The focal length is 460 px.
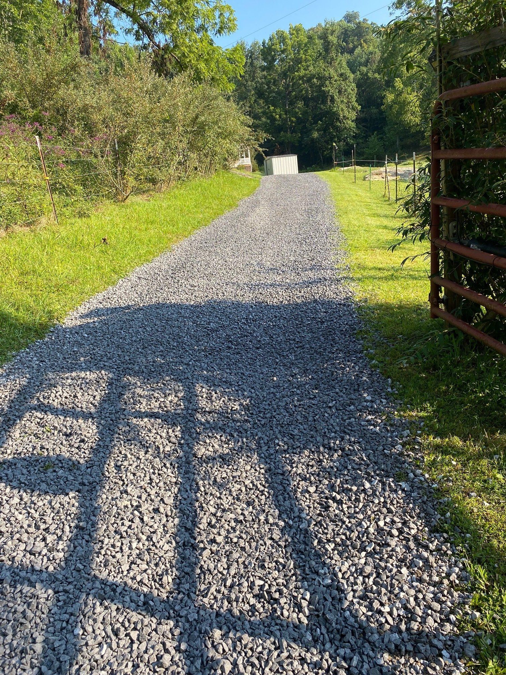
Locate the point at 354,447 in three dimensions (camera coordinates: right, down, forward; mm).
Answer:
(707, 765, 3197)

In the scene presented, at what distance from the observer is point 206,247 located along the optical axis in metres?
10.1

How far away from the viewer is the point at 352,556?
7.75 ft

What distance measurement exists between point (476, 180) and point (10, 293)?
5841mm

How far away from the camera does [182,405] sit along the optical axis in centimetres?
389

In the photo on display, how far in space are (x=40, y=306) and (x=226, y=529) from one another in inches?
188

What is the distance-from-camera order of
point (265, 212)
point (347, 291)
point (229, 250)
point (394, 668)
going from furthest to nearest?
point (265, 212) → point (229, 250) → point (347, 291) → point (394, 668)

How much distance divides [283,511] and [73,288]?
5.47 meters

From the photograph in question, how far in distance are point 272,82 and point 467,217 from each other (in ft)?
231

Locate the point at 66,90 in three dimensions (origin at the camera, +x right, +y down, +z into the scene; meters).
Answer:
(-5.21, -6.88, 12.76)

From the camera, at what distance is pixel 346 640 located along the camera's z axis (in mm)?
1977

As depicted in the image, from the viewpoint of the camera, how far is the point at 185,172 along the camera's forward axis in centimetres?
1795

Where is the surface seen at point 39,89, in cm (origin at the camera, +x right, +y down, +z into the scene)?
(-608, -706, 1306)

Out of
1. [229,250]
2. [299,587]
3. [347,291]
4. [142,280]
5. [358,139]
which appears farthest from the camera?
[358,139]

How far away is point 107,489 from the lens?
296cm

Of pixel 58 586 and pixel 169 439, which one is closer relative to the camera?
pixel 58 586

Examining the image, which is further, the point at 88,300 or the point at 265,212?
the point at 265,212

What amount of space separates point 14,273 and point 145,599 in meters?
6.03

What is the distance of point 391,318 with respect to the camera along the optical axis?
17.3 ft

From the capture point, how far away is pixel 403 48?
13.1 ft

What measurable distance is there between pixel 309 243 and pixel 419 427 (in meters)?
7.05

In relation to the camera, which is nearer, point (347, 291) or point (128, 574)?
point (128, 574)

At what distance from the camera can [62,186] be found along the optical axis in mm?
10586
